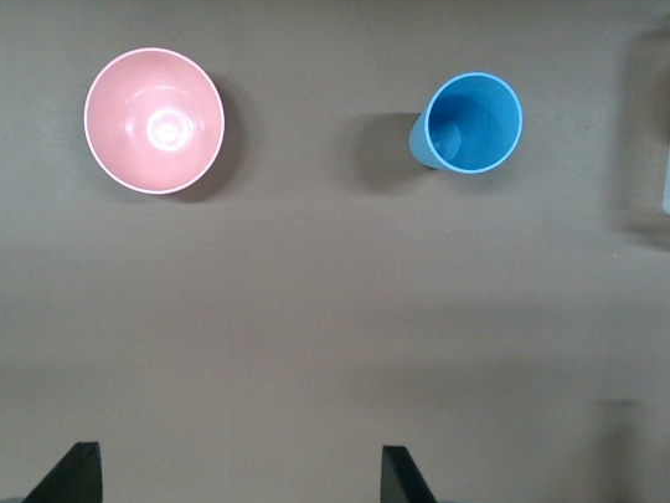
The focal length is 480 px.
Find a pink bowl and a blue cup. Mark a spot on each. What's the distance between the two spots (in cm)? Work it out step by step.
Pink bowl: pixel (154, 114), depth ≈ 50.4 cm
Blue cup: pixel (468, 131), depth ≈ 48.5 cm
Gap across the image ≈ 32.4 cm
Depth gap = 50.4 - 48.5 = 1.9 cm
Total distance = sqrt(gap across the image^2 + depth gap^2) = sqrt(32.4^2 + 1.9^2) = 32.5 cm
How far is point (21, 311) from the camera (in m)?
0.545
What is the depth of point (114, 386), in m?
0.556
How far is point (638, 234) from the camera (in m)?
0.519
